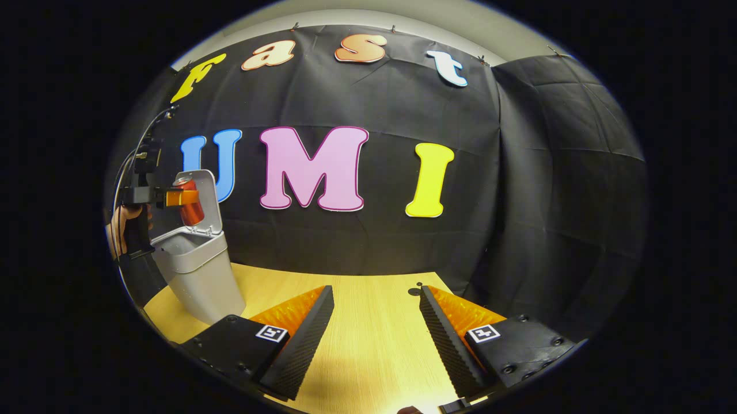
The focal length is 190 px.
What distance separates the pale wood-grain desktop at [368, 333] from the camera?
40.2 cm

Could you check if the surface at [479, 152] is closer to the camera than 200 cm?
Yes

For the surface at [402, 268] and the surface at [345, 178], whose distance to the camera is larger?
The surface at [402, 268]

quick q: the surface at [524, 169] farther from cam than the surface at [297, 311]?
Yes

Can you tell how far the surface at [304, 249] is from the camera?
63.8 cm

